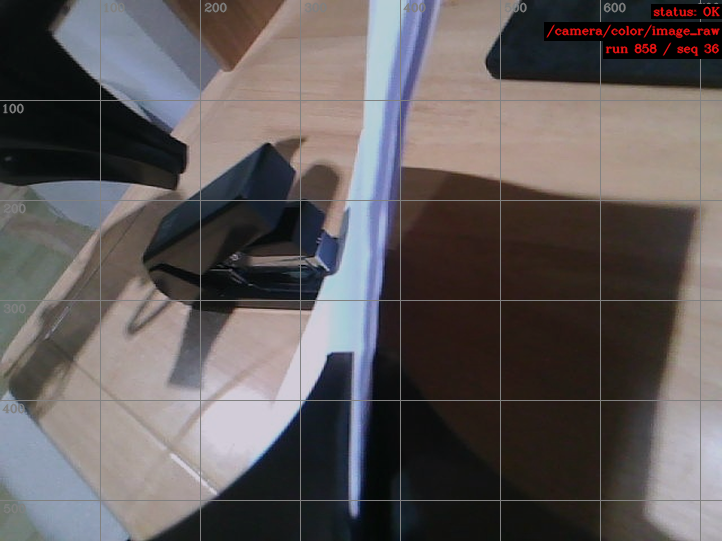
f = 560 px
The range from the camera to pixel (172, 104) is 650 mm.
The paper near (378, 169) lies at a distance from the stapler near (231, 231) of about 142 mm.
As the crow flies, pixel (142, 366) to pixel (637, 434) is 273 mm.
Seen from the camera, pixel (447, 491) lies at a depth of 68 mm.
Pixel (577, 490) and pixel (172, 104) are 602 mm apart.
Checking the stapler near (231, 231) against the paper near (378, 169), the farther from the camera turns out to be the stapler.
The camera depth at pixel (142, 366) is 343 mm.
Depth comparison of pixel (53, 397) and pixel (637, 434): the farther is pixel (53, 397).
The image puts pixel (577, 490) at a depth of 190 mm.
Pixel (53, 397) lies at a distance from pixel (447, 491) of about 372 mm.
